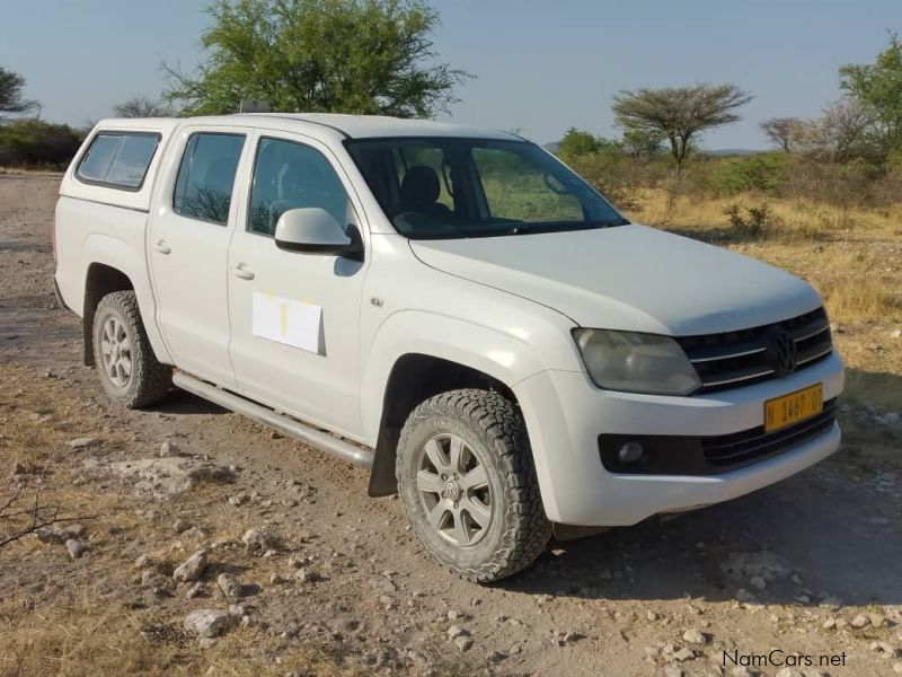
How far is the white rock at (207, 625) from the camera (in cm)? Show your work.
Endpoints: (183, 621), (238, 621)
Actual size ≈ 18.2 cm
Apparent size = 238 - 183 = 55 px
Focal length ≈ 930 px
Depth = focal length × actual size / apparent size = 930 × 18.2 / 55 = 307.7 cm
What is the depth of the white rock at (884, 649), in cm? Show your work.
Endpoints: (870, 643), (899, 655)
Actual size ≈ 10.1 cm
Apparent size = √((899 - 870)² + (655 - 643)²) = 31 px
Depth = focal length × actual size / apparent size = 930 × 10.1 / 31 = 303.0 cm
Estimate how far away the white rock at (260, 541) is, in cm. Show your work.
Endpoints: (240, 540), (279, 540)
Actual size ≈ 15.6 cm
Apparent size = 279 - 240 = 39 px
Depth = focal length × actual size / apparent size = 930 × 15.6 / 39 = 372.0 cm
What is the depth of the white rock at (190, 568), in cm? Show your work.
Endpoints: (174, 580), (207, 553)
Actual size ≈ 15.8 cm
Apparent size = √((207 - 174)² + (580 - 553)²) = 43 px
Depth = focal length × actual size / apparent size = 930 × 15.8 / 43 = 341.7 cm
